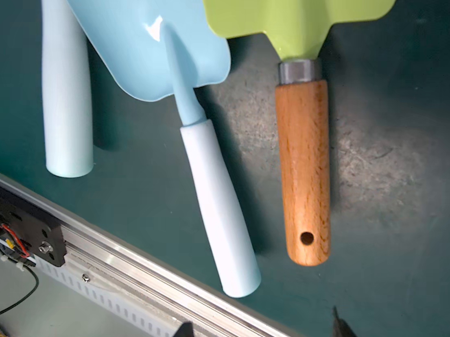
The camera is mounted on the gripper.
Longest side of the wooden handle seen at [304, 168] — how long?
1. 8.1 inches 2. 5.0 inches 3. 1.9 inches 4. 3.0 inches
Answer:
4
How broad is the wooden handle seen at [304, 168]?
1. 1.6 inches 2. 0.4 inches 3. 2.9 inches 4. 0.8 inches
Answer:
4
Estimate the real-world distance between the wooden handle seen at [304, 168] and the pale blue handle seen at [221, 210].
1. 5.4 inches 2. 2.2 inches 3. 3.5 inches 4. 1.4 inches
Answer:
2
